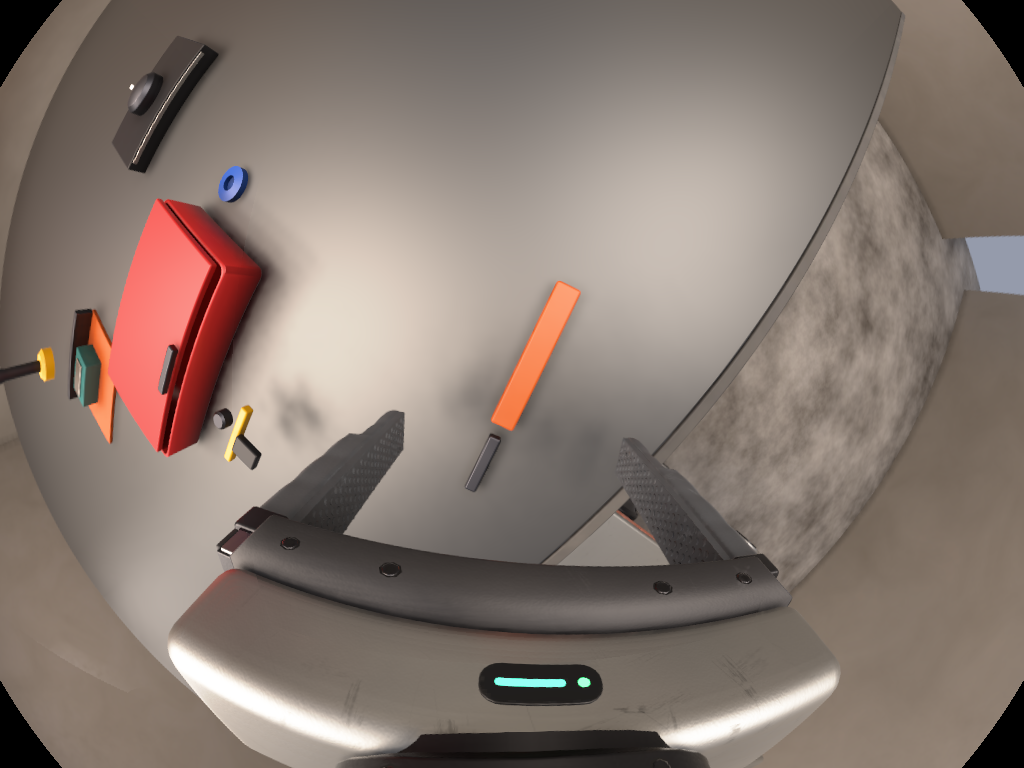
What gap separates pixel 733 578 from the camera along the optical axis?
0.066m

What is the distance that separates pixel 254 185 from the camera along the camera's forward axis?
0.758 ft

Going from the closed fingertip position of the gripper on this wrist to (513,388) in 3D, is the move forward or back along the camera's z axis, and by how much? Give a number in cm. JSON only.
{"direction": "forward", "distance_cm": 4.2}

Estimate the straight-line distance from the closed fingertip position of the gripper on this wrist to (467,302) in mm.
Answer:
108

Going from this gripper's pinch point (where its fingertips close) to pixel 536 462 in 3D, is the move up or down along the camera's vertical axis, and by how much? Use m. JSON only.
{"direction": "down", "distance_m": 0.025}

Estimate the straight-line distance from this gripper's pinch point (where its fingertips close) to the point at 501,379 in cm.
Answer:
6.6

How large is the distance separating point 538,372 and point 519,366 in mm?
14

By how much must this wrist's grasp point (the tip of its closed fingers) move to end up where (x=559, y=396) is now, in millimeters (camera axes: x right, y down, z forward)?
(34, -26, 54)

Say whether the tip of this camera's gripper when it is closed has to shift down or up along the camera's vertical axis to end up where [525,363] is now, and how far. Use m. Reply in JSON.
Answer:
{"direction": "up", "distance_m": 0.050}

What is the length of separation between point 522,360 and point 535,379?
0.016m

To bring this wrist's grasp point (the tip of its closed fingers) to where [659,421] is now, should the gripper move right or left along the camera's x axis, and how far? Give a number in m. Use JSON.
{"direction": "right", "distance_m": 0.114}

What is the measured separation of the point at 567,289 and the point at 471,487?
162mm

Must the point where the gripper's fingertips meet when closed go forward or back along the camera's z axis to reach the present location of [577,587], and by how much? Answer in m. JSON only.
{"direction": "back", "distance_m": 0.140}

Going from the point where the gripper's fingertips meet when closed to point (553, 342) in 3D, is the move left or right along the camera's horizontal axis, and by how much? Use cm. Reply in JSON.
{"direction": "right", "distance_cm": 2.8}

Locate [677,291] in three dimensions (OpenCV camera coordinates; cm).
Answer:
(12.3, -6.9, 24.0)

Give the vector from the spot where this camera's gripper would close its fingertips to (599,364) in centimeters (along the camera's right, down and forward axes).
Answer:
(6.3, -5.0, 4.8)

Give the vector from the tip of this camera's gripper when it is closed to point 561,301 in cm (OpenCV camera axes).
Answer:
(3.3, -9.1, 2.8)

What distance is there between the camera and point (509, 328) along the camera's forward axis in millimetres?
251

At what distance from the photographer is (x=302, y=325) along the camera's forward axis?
25.6cm

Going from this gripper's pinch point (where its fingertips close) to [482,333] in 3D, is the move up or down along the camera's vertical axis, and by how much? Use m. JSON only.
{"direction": "up", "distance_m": 0.072}
